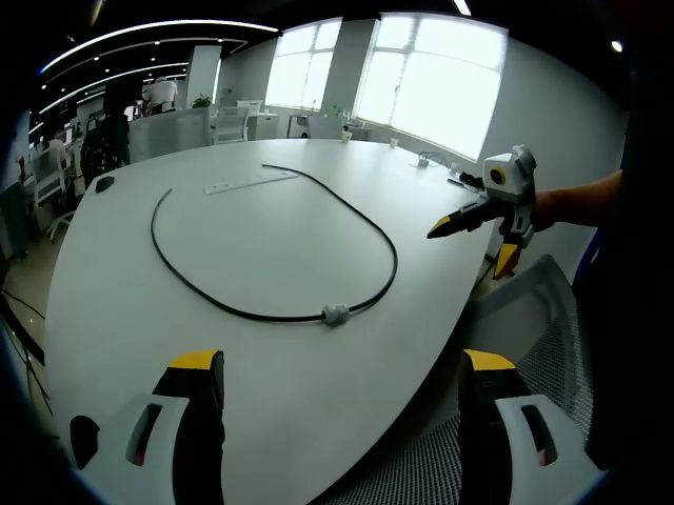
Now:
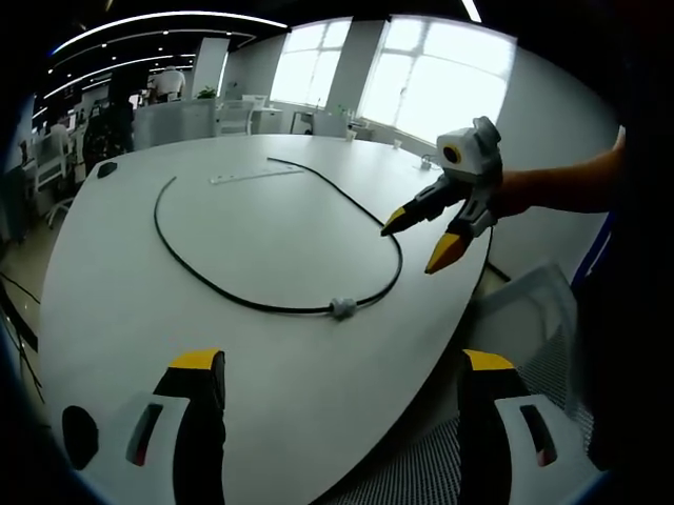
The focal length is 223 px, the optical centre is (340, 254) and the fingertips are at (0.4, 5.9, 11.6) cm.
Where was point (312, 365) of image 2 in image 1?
[306, 372]
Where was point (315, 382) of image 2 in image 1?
[309, 388]
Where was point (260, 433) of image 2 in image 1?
[258, 438]
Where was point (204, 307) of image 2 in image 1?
[200, 318]
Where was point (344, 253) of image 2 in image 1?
[339, 258]
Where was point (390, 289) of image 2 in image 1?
[384, 293]
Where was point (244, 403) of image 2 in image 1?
[243, 410]
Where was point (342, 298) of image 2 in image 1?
[334, 305]
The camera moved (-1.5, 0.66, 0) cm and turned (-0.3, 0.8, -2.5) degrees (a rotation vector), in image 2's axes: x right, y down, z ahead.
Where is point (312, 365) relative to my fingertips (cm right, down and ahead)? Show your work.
Same point in image 1: (306, 372)
Lens distortion: too large to triangulate
Depth ≈ 20.9 cm
Right of the camera ≈ -2.9 cm
Down from the camera ≈ 11.5 cm
From the fingertips = (right, down, depth) - fingertips = (-2.9, 11.5, 20.9) - (0.4, 5.9, 11.6) = (-3.3, 5.6, 9.3) cm
Between the fingers? no
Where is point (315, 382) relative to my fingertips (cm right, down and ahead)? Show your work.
Same point in image 1: (309, 388)
Lens distortion: too large to triangulate
Depth ≈ 19.4 cm
Right of the camera ≈ -2.5 cm
Down from the camera ≈ 12.7 cm
From the fingertips = (right, down, depth) - fingertips = (-2.5, 12.7, 19.4) - (0.4, 5.9, 11.6) = (-2.9, 6.8, 7.8) cm
Between the fingers? no
